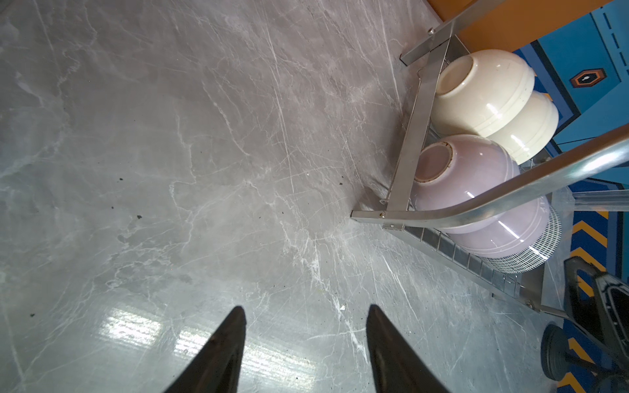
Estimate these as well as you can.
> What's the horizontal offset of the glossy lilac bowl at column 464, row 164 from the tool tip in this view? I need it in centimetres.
15.9 cm right
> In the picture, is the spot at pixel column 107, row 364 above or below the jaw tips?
below
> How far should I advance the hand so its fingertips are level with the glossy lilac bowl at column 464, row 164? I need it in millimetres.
150 mm
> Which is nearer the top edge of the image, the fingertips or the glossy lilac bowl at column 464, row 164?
the glossy lilac bowl at column 464, row 164
